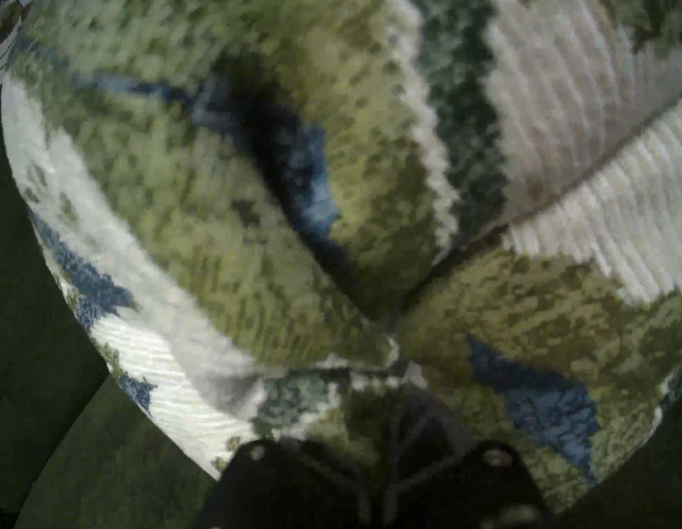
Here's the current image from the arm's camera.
Check whether the distance from the camera to the spot at pixel (85,345) is below 20 cm. Answer yes or no.
Answer:
no
Tell me if the spot at pixel (307,451) is farther away than the spot at pixel (153,446). Answer yes or no.
Answer:
no
Please report the distance between the lens and the spot at pixel (309,515). Use centimeters. Leave out the unit.
Answer:
5.9
From this vantage point, how far off is the spot at pixel (480,453) (centimeters)? Leave out the unit.
Answer:
6.8
What's the as-the-crow-flies distance from the spot at pixel (307,451) to the spot at pixel (309,515) (centimeters)? Leave out the unit.
Answer:
1.8
What distance separates the spot at pixel (294,522) from the camera (centimeters)? Leave out the unit.
Answer:
5.8
What distance is the spot at pixel (339,499) from the camera at (centimeters)? Leave out the unit.
Answer:
6.2
